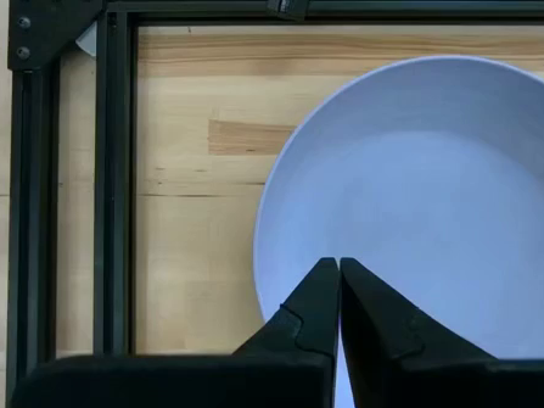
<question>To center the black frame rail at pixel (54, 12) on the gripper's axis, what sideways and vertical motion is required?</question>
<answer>18.0 cm left; 9.0 cm up</answer>
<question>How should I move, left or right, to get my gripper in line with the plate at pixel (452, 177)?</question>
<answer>right</answer>
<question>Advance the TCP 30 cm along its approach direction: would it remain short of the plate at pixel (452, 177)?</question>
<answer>no</answer>
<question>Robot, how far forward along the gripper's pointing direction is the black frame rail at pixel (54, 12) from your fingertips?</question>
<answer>about 19.3 cm</answer>
